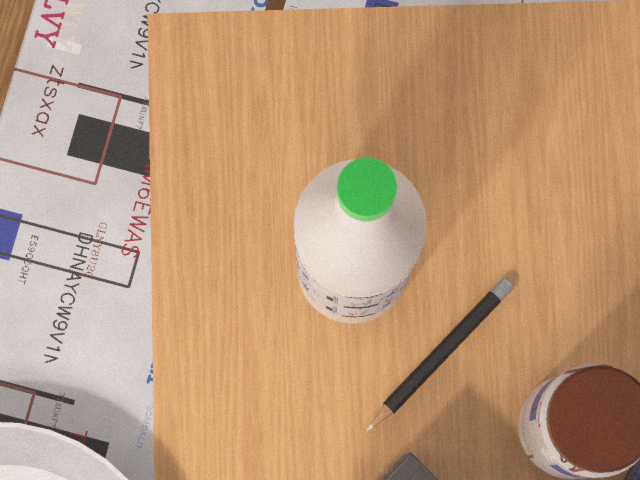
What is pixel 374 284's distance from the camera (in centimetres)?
91.0

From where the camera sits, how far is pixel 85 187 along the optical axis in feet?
3.645

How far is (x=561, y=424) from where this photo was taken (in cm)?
95.6

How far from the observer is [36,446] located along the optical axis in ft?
3.461

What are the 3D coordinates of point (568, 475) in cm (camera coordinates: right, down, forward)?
(15.7, 14.9, 101.8)

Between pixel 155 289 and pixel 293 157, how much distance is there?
132 millimetres

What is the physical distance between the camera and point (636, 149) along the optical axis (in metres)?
1.117

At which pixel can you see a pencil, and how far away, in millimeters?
(443,350), 1085 millimeters

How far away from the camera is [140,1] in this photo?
1.132 metres

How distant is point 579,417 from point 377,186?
0.777 ft

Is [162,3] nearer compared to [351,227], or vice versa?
[351,227]

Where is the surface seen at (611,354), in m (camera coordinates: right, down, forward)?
(0.198, 0.078, 1.095)

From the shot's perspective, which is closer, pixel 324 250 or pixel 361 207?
pixel 361 207

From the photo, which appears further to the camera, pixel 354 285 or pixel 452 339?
pixel 452 339

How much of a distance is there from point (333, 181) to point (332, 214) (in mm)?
28

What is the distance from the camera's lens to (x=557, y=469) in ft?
3.319

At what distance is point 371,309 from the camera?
3.360ft

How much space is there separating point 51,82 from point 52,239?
111 millimetres
